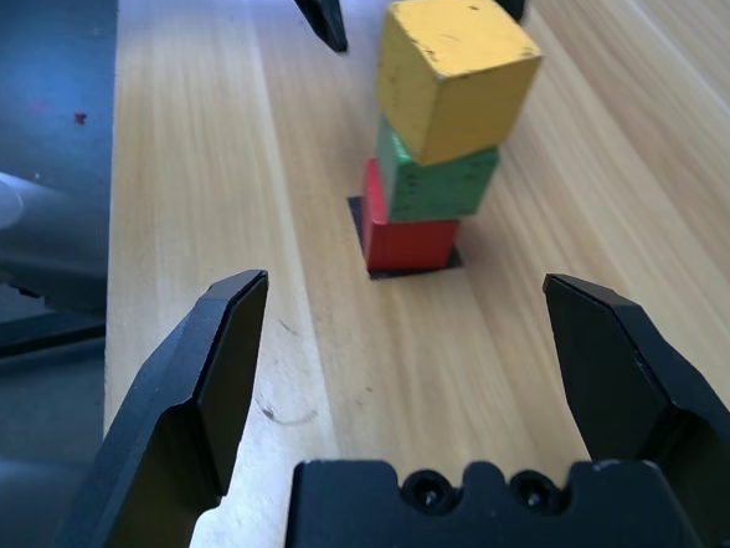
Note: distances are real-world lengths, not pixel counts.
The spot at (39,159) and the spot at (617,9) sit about 124.9 centimeters from each other.
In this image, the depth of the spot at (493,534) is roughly 5.5 centimeters.
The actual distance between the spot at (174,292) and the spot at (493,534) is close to 19.7 centimeters.
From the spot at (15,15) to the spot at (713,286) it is 187.1 centimeters.
